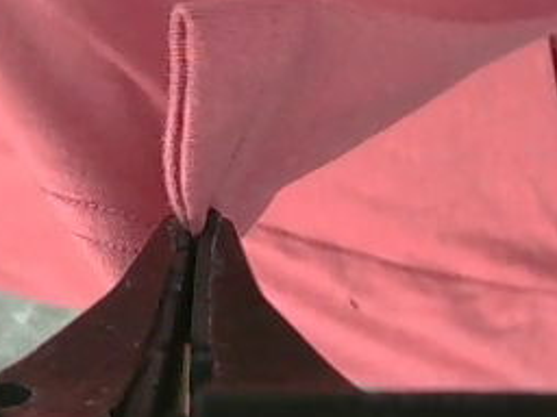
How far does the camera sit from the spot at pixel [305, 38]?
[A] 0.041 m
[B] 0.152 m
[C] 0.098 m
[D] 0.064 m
B
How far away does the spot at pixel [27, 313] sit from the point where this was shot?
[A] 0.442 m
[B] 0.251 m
A
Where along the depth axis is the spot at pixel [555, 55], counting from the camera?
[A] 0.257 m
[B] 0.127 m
A
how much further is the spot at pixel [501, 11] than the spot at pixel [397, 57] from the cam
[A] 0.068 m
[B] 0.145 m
A
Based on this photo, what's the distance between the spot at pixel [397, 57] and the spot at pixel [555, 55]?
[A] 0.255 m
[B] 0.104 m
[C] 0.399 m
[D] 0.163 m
B
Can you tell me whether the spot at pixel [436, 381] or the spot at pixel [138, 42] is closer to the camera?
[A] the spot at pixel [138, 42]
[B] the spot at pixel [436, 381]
A
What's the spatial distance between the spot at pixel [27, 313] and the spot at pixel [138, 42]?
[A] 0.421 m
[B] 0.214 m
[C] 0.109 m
B
